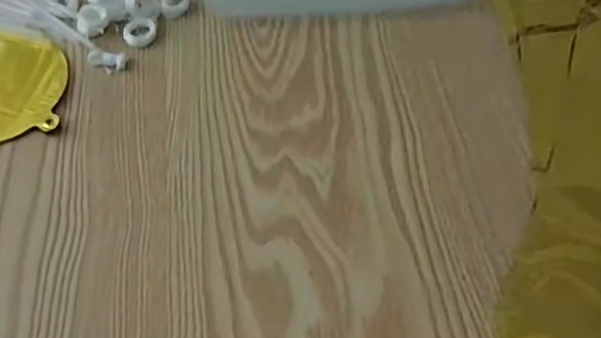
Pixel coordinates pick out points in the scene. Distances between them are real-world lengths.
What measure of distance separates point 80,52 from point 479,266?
0.315 m

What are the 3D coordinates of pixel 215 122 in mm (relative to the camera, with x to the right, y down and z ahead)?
(-62, -33, 431)

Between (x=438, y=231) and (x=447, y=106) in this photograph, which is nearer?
(x=438, y=231)

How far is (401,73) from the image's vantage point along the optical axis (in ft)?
1.558

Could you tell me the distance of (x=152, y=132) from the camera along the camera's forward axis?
419 millimetres

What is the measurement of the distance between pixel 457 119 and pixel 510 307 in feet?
0.441

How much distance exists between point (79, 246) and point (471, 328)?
236mm

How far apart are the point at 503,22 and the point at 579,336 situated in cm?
23.9

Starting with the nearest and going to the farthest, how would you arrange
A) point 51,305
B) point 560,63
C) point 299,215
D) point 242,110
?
point 51,305
point 299,215
point 242,110
point 560,63

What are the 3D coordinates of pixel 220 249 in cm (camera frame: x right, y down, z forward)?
(-5.1, 5.1, 37.9)

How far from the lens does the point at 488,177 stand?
43.4cm

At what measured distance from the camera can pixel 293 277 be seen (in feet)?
1.232

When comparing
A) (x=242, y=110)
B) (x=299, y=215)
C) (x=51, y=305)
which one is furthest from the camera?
(x=242, y=110)

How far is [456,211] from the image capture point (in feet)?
1.367

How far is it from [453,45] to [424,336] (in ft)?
0.749

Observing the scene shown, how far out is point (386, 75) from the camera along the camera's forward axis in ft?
1.548

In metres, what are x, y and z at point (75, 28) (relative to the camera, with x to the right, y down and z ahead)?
(-0.179, -0.113, 0.455)

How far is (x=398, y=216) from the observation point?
41.0 centimetres

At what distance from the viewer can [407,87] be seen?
46.8 cm

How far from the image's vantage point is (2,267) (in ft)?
1.149

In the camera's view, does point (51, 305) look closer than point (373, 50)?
Yes

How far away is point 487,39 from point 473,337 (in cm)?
23.3

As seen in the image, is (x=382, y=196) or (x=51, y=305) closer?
(x=51, y=305)
